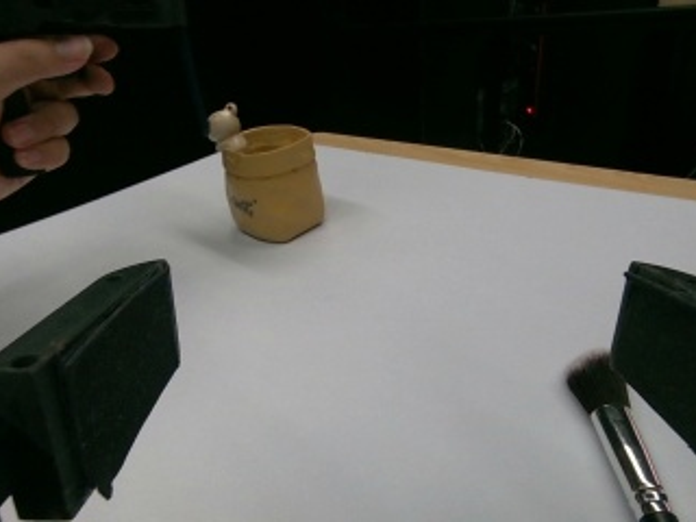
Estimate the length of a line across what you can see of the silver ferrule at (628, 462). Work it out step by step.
Physical size: about 1.3 cm
Endpoints: (613, 469), (647, 454)
Size in the image = sqrt((647 - 613)^2 + (469 - 454)^2) = 37 px
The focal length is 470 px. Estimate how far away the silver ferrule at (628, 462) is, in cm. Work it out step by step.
Depth = focal length * physical size / size in the image = 470 * 1.3 / 37 = 16.5 cm
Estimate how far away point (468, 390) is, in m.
0.22
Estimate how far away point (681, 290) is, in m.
0.08
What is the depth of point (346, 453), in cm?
20.1
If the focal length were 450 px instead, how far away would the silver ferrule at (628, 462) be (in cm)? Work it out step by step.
Depth = focal length * physical size / size in the image = 450 * 1.3 / 37 = 15.8 cm
